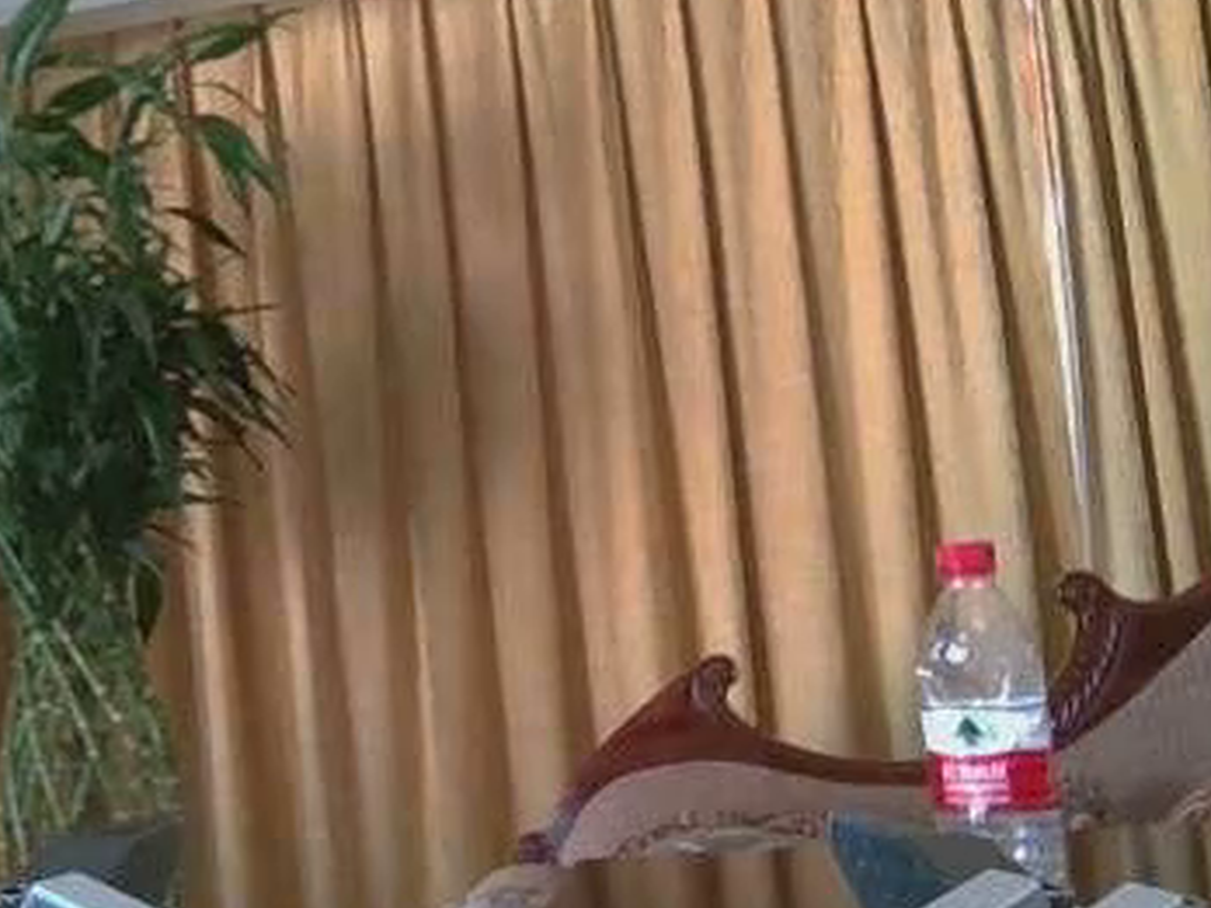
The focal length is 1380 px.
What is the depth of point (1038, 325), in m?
2.567
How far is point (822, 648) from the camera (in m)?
2.602
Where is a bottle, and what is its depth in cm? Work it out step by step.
Position in the image: (979, 676)
Opposite edges: (924, 727), (1045, 711)
Apparent span = √((1045 − 924)² + (727 − 711)²) = 122 px
Real span ≈ 6.2 cm
Distance = focal length × real span / apparent span = 1380 × 6.2 / 122 = 70.1 cm
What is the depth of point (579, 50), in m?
2.780
